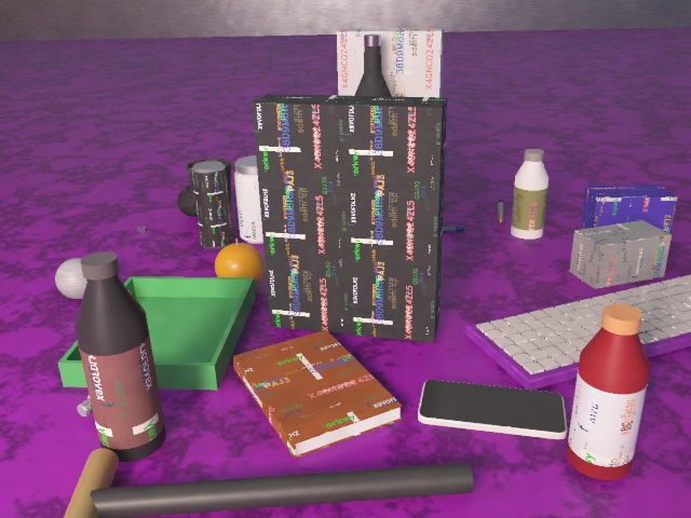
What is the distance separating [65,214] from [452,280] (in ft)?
2.455

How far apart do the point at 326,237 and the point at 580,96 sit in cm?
165.1

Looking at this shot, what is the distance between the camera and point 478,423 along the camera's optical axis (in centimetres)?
65.1

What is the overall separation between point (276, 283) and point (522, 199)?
45.8 cm

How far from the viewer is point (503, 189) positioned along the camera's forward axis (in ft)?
4.335

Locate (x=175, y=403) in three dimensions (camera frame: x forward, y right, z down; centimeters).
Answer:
(70.7, -18.0, 15.2)

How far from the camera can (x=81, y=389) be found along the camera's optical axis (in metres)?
0.735

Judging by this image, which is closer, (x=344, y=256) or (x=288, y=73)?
(x=344, y=256)

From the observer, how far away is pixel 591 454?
0.584m

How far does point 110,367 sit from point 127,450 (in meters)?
0.091

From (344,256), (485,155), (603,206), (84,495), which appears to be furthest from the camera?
(485,155)

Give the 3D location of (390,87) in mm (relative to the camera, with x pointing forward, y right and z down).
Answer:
(1239, 83, -317)

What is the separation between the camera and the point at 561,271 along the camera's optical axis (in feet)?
3.199

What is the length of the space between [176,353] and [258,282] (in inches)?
8.14

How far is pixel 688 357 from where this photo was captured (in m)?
0.761

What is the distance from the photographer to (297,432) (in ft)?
2.072

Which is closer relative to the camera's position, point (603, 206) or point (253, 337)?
point (253, 337)

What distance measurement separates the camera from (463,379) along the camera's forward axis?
28.87 inches

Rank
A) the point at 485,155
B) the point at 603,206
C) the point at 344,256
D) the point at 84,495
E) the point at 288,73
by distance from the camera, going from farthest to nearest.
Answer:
the point at 288,73
the point at 485,155
the point at 603,206
the point at 344,256
the point at 84,495

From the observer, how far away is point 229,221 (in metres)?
1.079

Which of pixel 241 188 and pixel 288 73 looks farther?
pixel 288 73

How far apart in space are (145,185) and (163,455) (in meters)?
0.882

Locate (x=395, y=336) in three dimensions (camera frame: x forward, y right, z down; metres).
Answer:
(0.811, 0.061, 0.093)
